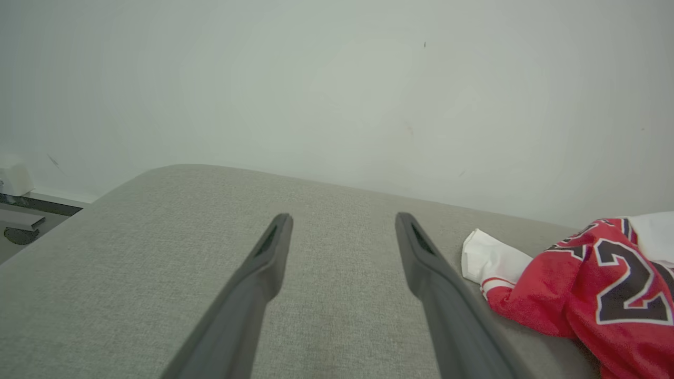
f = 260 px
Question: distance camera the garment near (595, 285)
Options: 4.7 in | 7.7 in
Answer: 7.7 in

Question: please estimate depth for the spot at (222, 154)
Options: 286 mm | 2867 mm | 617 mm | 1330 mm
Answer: 617 mm

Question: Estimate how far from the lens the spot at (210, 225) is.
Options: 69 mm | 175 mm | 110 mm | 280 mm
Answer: 280 mm

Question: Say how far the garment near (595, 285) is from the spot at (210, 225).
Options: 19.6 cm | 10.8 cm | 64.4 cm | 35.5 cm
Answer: 35.5 cm

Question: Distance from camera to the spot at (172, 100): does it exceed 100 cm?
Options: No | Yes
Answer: No

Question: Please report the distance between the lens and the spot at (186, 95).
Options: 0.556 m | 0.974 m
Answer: 0.556 m

